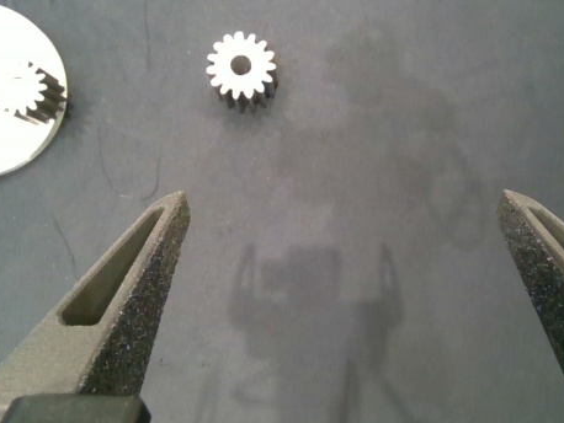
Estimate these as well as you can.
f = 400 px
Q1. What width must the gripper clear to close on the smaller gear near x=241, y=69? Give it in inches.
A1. 1.9 inches

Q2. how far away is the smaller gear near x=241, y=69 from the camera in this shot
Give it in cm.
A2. 30.0 centimeters

